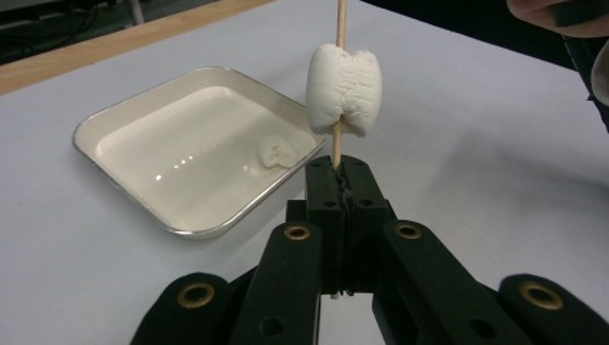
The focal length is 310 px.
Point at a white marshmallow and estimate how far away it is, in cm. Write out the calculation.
Location: (276, 151)
Endpoints: (259, 151), (295, 151)
Size in the image = 295 - 259 = 36 px
Physical size ~ 2.9 cm
Depth = focal length * physical size / size in the image = 310 * 2.9 / 36 = 25.0 cm
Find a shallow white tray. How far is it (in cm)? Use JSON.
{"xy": [174, 143], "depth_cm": 25.1}
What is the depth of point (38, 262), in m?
0.177
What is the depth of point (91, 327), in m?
0.157
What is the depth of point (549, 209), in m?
0.240
